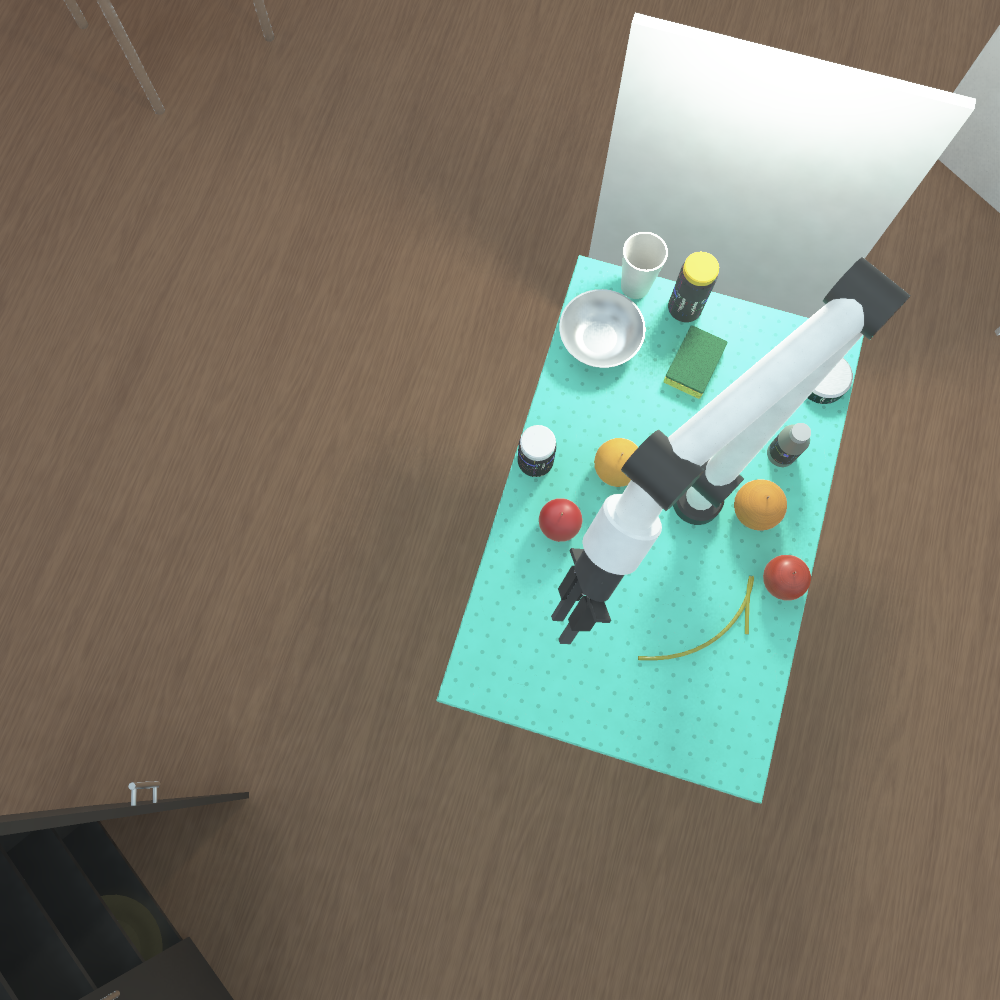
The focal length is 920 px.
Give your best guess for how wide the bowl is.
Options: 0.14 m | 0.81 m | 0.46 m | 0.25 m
0.14 m

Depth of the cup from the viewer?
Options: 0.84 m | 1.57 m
1.57 m

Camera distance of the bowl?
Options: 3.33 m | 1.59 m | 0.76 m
1.59 m

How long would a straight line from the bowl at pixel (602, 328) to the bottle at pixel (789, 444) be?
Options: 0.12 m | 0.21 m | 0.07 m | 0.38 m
0.38 m

